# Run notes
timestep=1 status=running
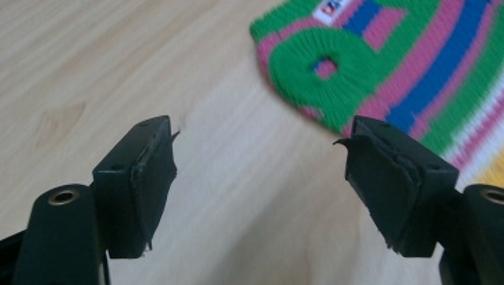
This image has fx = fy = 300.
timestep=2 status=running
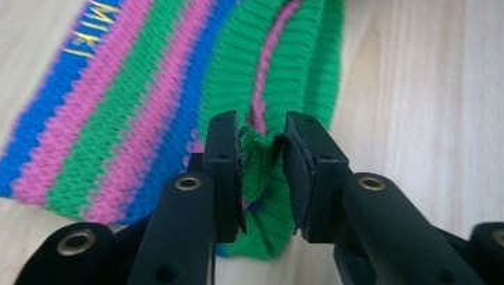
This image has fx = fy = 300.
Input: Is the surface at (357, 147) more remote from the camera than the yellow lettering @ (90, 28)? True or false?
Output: false
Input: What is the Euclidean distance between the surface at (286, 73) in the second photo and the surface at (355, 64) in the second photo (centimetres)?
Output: 3.8 centimeters
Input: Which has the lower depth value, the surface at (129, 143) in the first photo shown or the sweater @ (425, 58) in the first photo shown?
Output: the surface at (129, 143) in the first photo shown
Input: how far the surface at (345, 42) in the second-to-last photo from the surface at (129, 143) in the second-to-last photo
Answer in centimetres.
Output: 16.1 centimeters
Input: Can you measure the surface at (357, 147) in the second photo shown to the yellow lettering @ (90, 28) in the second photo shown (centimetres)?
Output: 15.1 centimeters
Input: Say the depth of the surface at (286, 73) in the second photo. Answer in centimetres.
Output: 12.9 centimeters
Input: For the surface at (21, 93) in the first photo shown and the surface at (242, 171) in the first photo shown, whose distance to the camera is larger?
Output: the surface at (21, 93) in the first photo shown
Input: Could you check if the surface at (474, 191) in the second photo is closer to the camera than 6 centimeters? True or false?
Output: false
